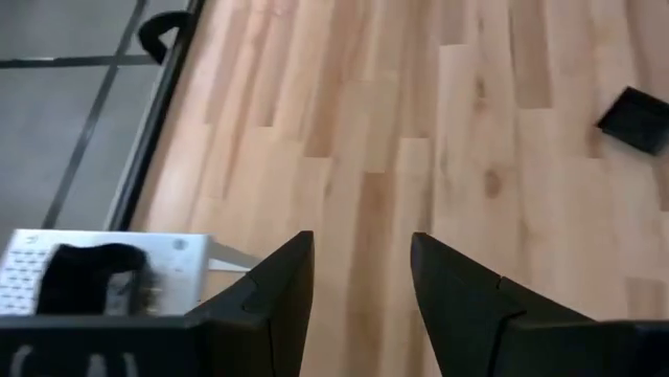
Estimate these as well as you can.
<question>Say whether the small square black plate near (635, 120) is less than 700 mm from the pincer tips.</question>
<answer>yes</answer>
